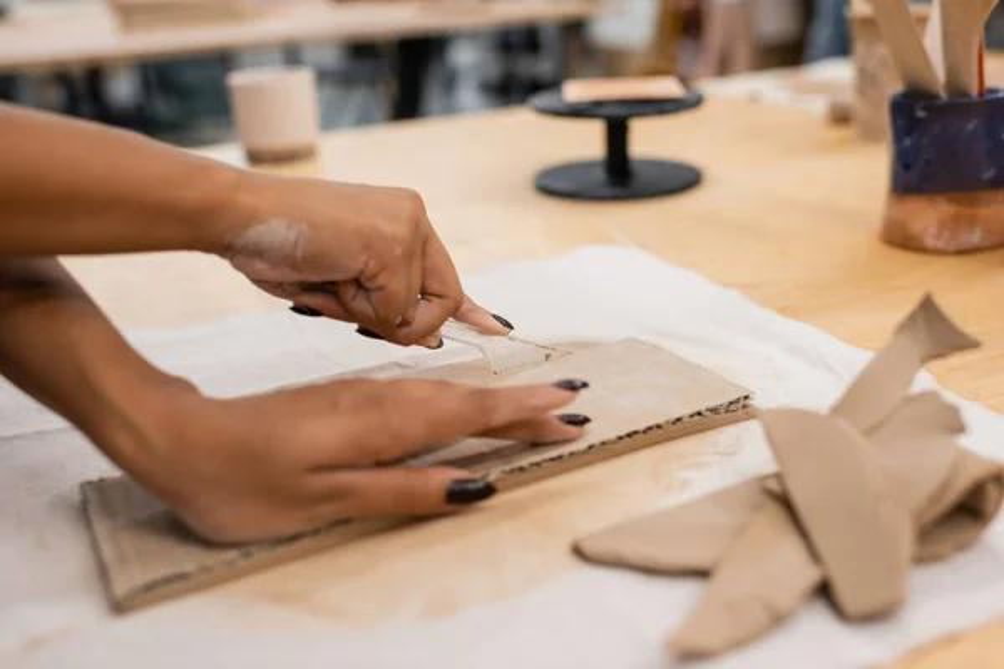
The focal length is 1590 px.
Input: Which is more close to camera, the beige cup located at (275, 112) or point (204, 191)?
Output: point (204, 191)
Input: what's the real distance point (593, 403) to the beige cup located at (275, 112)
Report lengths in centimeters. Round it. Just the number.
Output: 77
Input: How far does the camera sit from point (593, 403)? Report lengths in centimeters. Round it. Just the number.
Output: 83
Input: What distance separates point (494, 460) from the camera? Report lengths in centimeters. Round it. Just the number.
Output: 78
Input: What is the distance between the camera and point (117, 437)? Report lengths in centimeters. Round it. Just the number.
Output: 72
